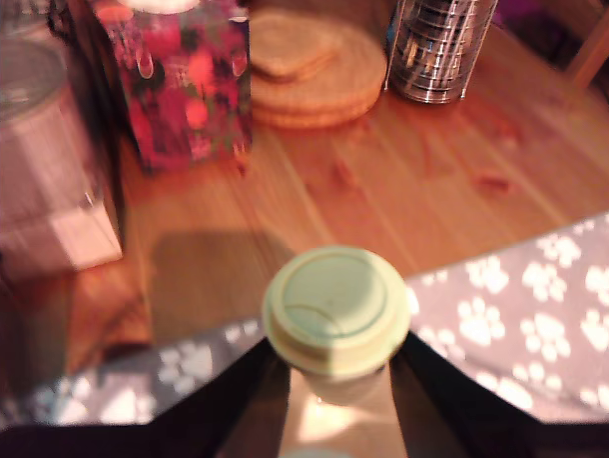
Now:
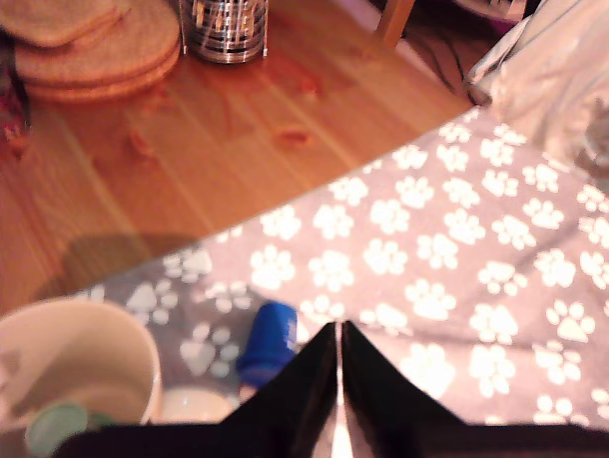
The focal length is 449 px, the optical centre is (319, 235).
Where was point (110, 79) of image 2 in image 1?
[325, 109]
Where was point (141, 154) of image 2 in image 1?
[347, 184]
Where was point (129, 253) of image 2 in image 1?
hidden
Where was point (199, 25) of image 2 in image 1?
[409, 64]
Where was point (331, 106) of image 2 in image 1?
[533, 156]
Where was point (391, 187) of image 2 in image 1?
[607, 253]
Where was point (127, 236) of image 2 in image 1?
hidden
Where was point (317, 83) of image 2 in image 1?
[517, 130]
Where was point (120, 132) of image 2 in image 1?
[328, 160]
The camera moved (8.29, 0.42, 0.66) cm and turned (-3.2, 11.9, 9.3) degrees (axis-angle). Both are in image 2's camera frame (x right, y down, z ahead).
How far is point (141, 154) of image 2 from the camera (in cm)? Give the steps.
Same point in image 1: (347, 184)
Lens distortion: small
Corrected for the turn = (347, 184) rotated by (3.2, -11.9, -9.3) degrees = (243, 161)
Parallax in x = 243 - 141 = 102 px
Pixels from centre = 243 - 319 = -76 px
Depth = (focal length * move right - pixels from centre * move ahead) / parallax = (449 * 8.29 - (-76) * 0.66) / 102 = (3722.21 - (-50.16)) / 102 = 3772.37 / 102 = 37.0 cm
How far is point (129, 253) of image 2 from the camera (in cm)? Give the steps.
Same point in image 1: hidden, so can't triangulate
Estimated depth ≈ 31.3 cm
